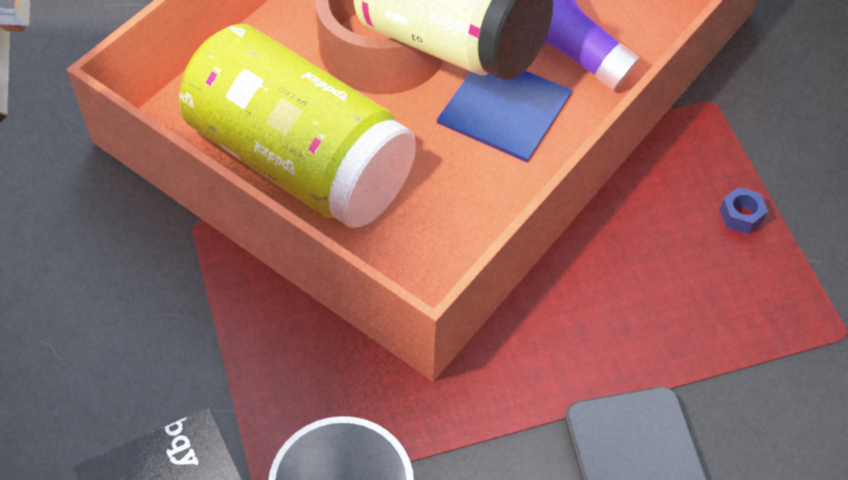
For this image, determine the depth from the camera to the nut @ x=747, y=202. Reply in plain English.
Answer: The distance between the lens and the nut @ x=747, y=202 is 78.8 centimeters.
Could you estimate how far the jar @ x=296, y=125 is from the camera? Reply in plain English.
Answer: The jar @ x=296, y=125 has a depth from the camera of 72.9 centimeters.
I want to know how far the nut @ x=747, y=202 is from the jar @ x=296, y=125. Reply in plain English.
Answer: The 3D distance between the nut @ x=747, y=202 and the jar @ x=296, y=125 comes to 30.6 centimeters.
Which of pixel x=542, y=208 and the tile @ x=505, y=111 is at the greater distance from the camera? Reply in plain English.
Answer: Between pixel x=542, y=208 and the tile @ x=505, y=111, the more distant from the lens is the tile @ x=505, y=111.
